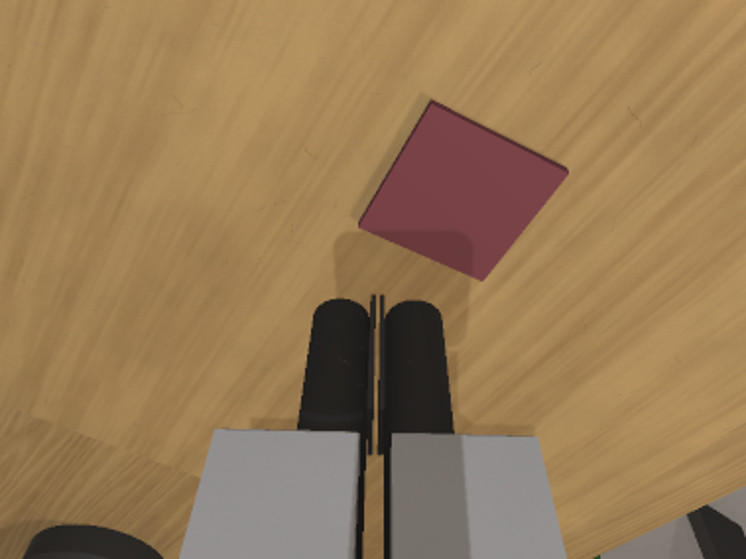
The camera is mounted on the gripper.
Compared with the jaws, point (678, 178) is off to the right.
Seen from the wrist camera, the tile at (461, 191) is offset from the fingertips by 2.9 cm to the right.
Along where the gripper points, the separation between its tips and point (705, 148) is 9.6 cm.
The sideways correction needed to align the end effector with point (12, 284) is 15.7 cm to the left.
The lateral correction needed for point (705, 148) is to the right.
